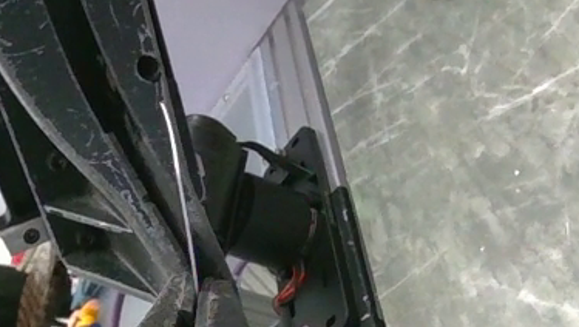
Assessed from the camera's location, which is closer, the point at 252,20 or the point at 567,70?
the point at 567,70

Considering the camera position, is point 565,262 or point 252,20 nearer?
point 565,262

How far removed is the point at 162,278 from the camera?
18.8 cm

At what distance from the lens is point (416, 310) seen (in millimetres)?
396

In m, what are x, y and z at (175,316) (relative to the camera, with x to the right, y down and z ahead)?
(-0.020, 0.027, 0.113)

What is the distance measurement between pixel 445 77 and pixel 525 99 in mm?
77

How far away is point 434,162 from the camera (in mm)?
430

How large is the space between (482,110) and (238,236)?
178mm

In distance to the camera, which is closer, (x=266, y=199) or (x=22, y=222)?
(x=22, y=222)

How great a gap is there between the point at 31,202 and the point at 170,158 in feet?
0.23

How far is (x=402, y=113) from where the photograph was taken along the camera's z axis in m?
0.48

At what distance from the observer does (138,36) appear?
0.680ft

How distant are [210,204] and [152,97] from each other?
228 mm

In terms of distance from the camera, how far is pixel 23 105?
7.55 inches

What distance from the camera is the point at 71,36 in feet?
0.67

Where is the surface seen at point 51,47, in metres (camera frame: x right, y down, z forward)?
(-0.071, -0.035, 0.197)

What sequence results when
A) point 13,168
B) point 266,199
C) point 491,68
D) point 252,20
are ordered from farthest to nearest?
point 252,20, point 266,199, point 491,68, point 13,168

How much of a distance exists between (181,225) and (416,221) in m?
0.26

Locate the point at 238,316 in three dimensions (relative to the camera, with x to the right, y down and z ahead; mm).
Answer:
(-9, 27, 114)

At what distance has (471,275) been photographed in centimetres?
37.1

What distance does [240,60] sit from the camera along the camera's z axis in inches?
29.86

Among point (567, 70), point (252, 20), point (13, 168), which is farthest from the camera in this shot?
point (252, 20)

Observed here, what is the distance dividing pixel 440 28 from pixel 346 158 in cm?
11.5
